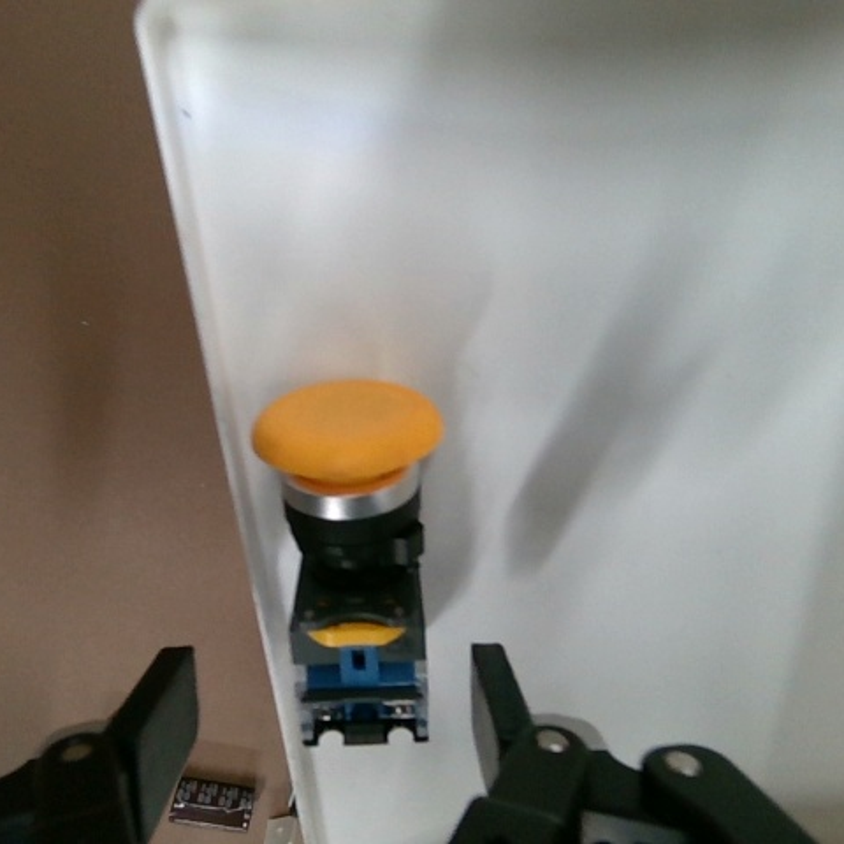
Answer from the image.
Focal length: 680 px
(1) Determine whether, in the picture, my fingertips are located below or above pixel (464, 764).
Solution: above
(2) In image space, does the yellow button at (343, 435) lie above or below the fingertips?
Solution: above
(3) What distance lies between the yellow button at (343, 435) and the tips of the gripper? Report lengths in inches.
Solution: roughly 2.4 in
